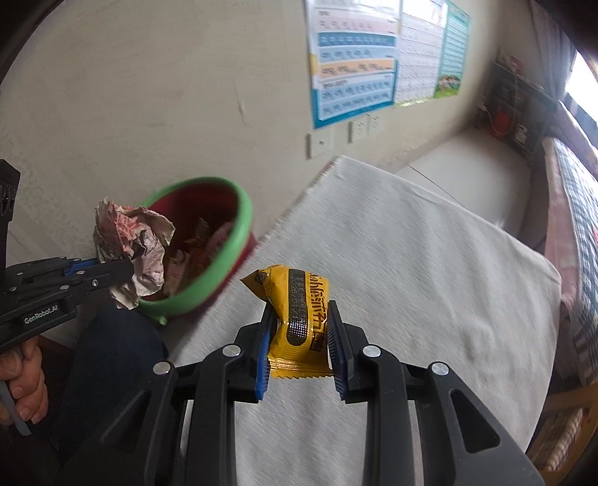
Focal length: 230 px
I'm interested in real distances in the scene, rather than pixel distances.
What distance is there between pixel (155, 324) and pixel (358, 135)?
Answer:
Straight line: 31 inches.
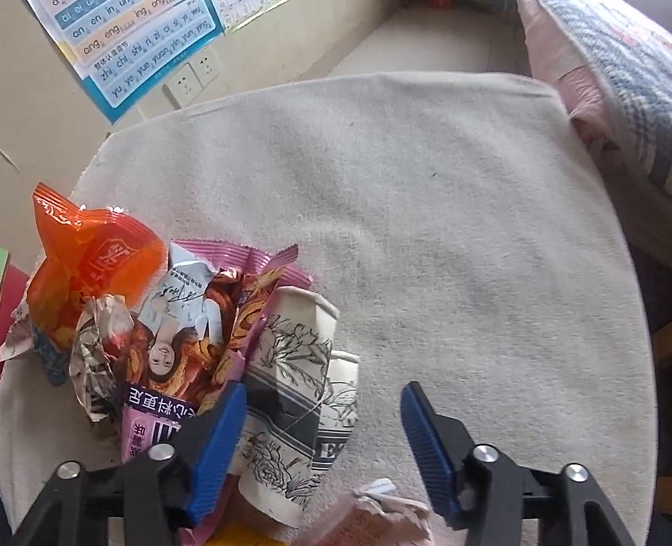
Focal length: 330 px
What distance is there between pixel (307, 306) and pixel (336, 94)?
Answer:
Straight line: 9 inches.
